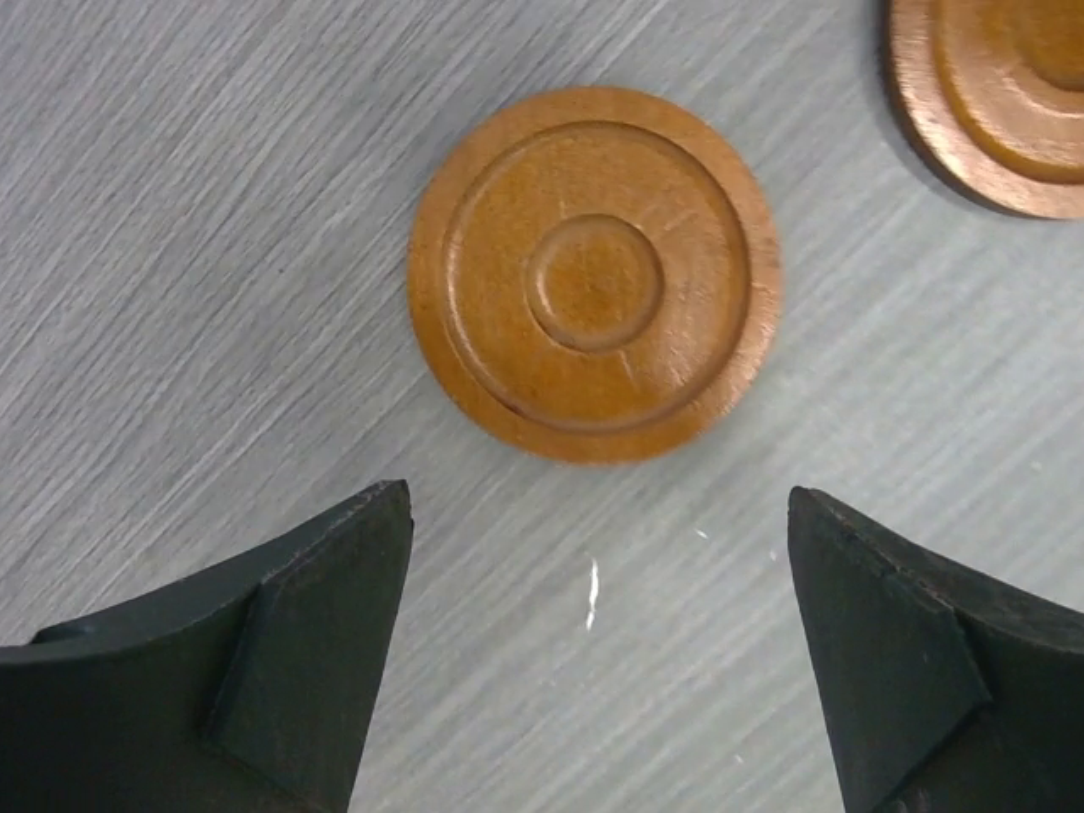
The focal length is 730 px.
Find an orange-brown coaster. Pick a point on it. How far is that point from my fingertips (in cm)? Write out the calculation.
Where the fingertips would meet: at (597, 499), depth ≈ 14.9 cm
Orange-brown coaster: at (591, 283), depth ≈ 21.7 cm
Forward = object depth − fingertip depth = 21.7 − 14.9 = 6.8 cm
Right of the fingertips ≈ -0.3 cm
Down from the fingertips ≈ -5.6 cm
Straight-line distance = √(forward² + right² + down²) = √(6.8² + (-0.3)² + (-5.6)²) = 8.8 cm
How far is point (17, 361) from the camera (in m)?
0.231
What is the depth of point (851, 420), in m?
0.230
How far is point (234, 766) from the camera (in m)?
0.081
